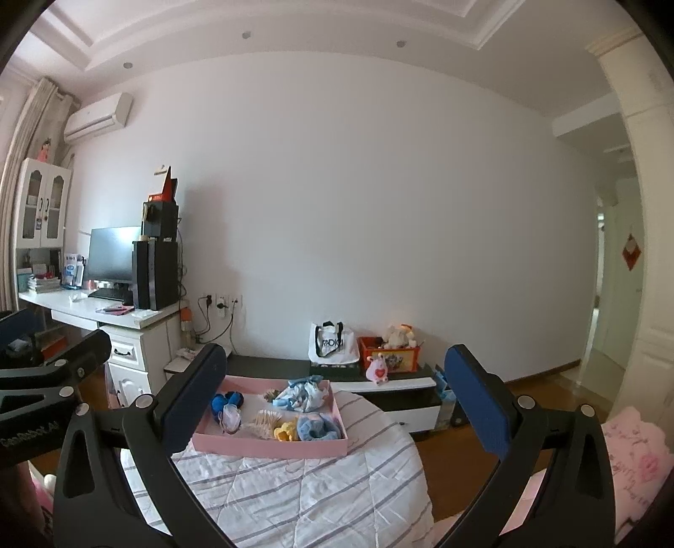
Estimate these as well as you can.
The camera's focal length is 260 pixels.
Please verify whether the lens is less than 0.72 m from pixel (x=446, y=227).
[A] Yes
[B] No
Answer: B
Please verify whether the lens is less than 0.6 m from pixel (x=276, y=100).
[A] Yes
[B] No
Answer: B
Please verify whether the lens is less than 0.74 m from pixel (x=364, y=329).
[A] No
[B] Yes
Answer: A
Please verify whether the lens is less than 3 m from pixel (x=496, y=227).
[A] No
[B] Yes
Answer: B
